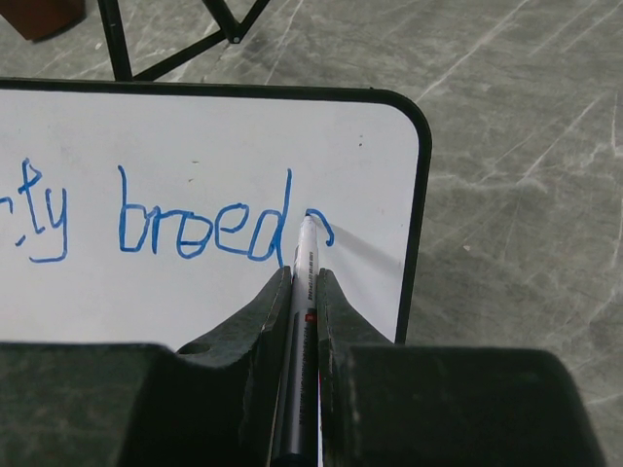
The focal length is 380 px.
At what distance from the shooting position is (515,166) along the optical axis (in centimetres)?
31.9

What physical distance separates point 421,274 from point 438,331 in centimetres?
4.6

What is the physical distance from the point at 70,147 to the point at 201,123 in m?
0.078

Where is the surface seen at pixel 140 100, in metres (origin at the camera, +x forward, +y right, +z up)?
(0.188, -0.088, 0.065)

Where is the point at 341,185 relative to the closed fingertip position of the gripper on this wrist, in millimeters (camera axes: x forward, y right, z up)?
(37, 16, 41)

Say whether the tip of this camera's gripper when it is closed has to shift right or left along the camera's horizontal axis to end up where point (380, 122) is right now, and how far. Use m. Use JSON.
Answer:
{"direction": "right", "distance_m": 0.033}

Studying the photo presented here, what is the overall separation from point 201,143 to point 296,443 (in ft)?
0.500

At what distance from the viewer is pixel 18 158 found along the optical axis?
0.211 meters

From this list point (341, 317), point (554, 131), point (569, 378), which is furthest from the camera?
point (554, 131)

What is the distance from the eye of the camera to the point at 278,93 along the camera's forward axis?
17.6 centimetres

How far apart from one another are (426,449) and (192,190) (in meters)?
0.191

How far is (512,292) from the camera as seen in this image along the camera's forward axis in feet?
0.968

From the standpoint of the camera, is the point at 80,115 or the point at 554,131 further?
the point at 554,131

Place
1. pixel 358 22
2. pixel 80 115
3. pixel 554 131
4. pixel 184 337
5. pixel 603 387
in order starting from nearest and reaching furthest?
1. pixel 80 115
2. pixel 184 337
3. pixel 603 387
4. pixel 554 131
5. pixel 358 22

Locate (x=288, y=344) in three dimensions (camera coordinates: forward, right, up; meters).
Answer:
(0.110, -0.009, -0.032)

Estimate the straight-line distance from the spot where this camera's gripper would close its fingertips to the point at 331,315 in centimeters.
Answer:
5.0

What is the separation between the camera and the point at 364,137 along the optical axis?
0.581 ft

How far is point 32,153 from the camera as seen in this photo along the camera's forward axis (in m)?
0.209

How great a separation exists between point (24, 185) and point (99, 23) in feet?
1.301

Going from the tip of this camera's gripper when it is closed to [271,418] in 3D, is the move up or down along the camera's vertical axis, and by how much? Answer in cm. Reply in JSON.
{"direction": "down", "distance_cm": 2.4}

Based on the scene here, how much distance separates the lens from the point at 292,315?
121mm

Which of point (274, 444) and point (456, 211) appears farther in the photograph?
point (456, 211)

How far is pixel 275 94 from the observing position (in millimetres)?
177

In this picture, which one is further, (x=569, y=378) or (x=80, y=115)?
(x=80, y=115)

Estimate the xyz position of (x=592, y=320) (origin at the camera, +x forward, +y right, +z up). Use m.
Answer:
(0.277, 0.199, -0.064)

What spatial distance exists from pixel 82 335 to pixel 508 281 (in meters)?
0.308

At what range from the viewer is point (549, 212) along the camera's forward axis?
0.994 ft
